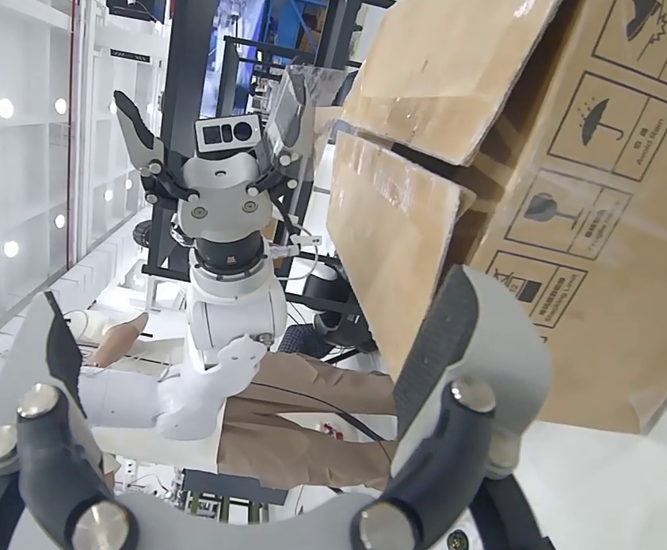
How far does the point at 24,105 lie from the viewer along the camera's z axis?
426.9cm

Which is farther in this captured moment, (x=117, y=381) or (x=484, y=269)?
(x=117, y=381)

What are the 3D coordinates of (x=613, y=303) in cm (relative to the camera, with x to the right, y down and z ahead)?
(14.0, 1.5, 21.3)

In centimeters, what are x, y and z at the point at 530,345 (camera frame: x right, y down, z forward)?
(4.0, 1.5, 8.7)

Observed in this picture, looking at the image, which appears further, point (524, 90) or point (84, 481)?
point (524, 90)

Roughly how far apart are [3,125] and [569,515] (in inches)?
235.28

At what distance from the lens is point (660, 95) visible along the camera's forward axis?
167mm

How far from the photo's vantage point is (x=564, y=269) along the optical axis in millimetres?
201

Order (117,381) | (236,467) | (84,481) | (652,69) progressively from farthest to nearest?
(236,467) > (117,381) > (652,69) > (84,481)

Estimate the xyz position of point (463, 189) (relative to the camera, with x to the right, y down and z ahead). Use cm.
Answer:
(6.1, -3.9, 19.1)

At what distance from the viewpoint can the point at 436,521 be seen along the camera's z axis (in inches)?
2.58

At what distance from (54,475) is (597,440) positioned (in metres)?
0.331

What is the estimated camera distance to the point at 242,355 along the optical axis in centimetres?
39.7

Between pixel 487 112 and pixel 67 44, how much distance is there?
6594 millimetres

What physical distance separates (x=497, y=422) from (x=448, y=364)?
0.014 metres

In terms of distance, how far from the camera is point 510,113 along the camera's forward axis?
0.185 m

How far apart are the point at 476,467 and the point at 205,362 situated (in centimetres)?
36.7

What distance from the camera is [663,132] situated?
175 mm

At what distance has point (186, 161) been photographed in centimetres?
28.4

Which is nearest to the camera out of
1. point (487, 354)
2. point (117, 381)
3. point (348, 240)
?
point (487, 354)

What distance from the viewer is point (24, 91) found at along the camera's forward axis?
4.236m

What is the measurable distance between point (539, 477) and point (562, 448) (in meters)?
0.034
